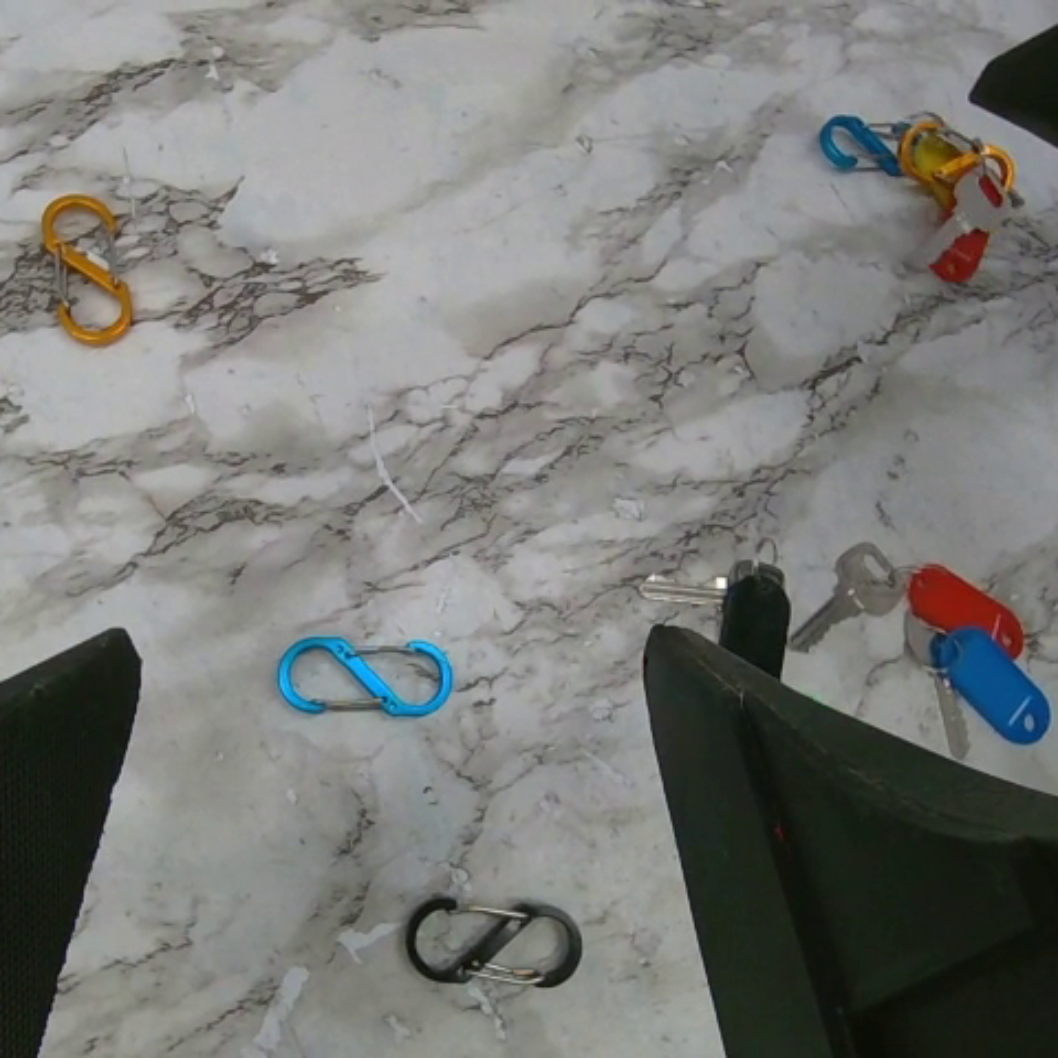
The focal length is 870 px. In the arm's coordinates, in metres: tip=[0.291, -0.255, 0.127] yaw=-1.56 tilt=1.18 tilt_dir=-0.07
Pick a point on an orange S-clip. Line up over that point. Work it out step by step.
Orange S-clip: pixel (69, 258)
Where the gripper would land: (333, 713)
Offset right in the image ≈ -0.088 m
Offset up in the image ≈ 0.139 m
Image right, in the arm's axes = (cos(yaw), sin(yaw)) = (cos(-1.56), sin(-1.56)) = (0.011, -1.000)
Image up, in the arm's axes = (-sin(yaw), cos(yaw)) = (1.000, 0.011)
Move = offset right * image right + offset up * image up = -0.088 * (0.011, -1.000) + 0.139 * (1.000, 0.011) = (0.138, 0.090) m
Target = tip + move = (0.291, -0.255) + (0.138, 0.090) = (0.429, -0.165) m
Distance to move = sqrt(0.138^2 + 0.090^2) = 0.165 m
Lined up to begin with (within 0.02 m)? 0.165 >= 0.02, so no
